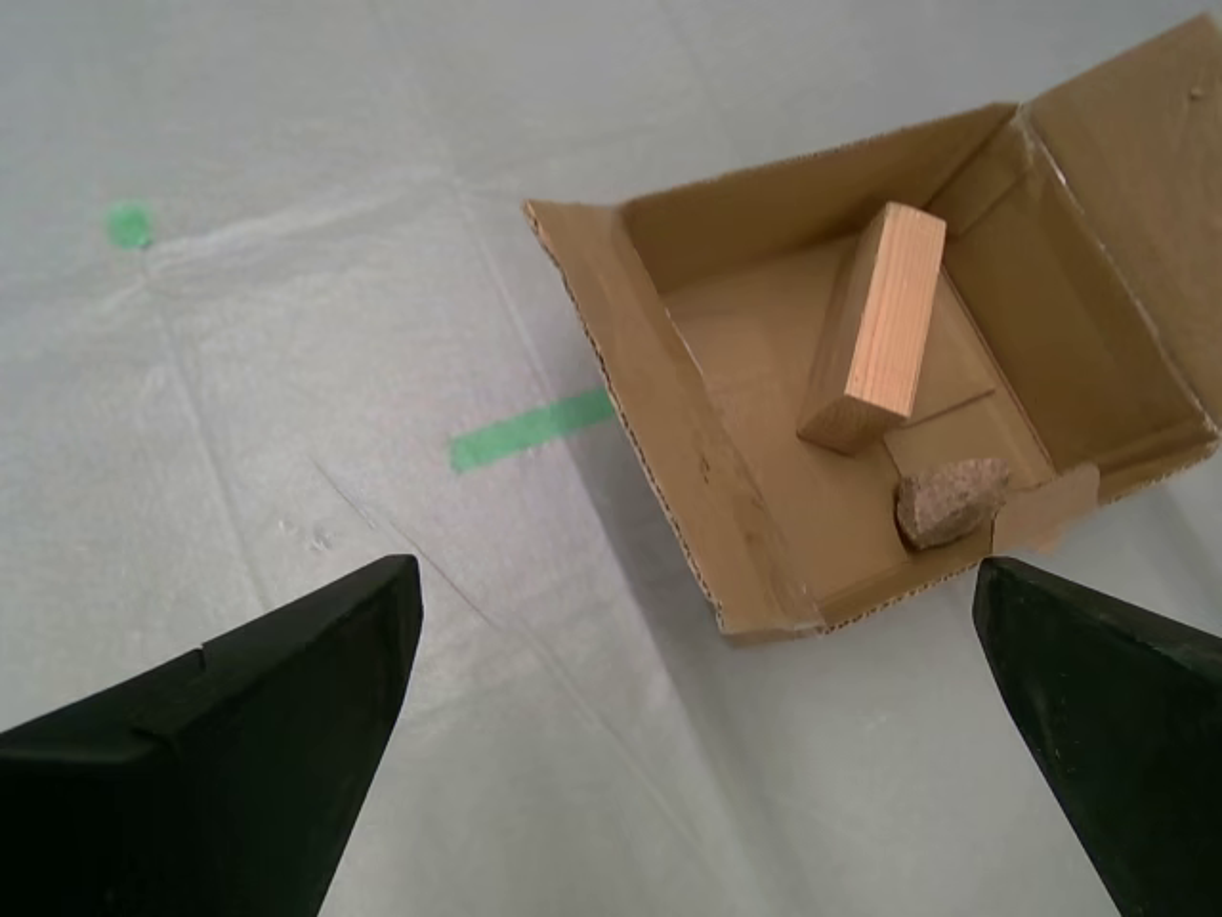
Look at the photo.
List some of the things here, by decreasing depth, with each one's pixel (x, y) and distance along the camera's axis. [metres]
- brown stone: [940, 505], 0.406 m
- cardboard box: [1077, 323], 0.404 m
- wooden block: [865, 369], 0.375 m

